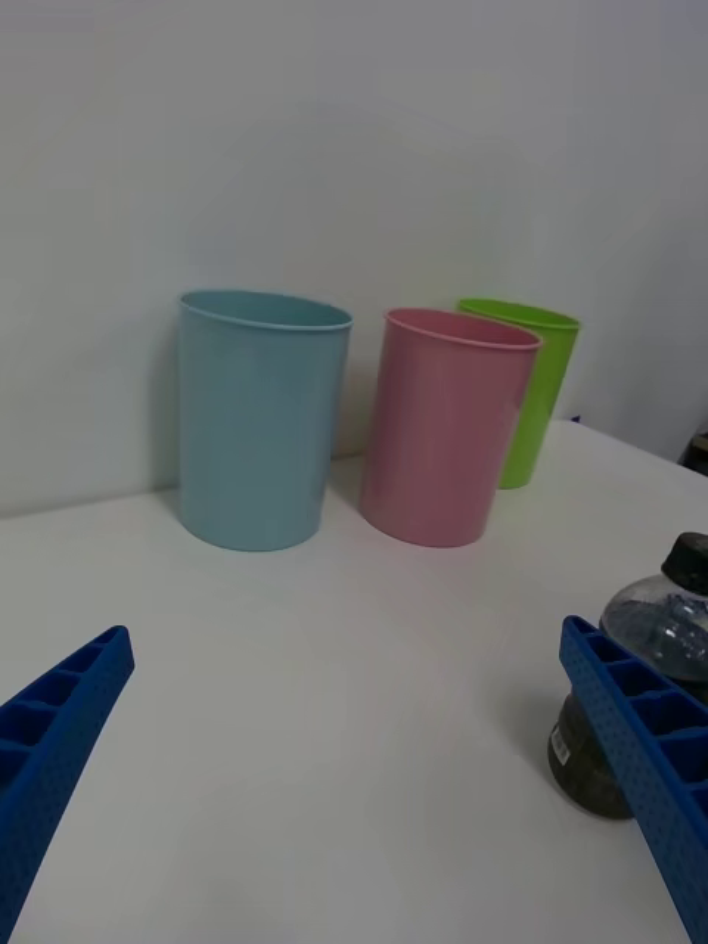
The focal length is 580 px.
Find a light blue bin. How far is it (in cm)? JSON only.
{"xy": [258, 398], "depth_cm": 46.2}
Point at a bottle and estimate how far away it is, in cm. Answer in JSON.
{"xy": [667, 621], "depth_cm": 27.5}
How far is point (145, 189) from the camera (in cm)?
47.8
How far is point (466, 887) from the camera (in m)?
0.292
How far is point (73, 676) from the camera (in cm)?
12.2
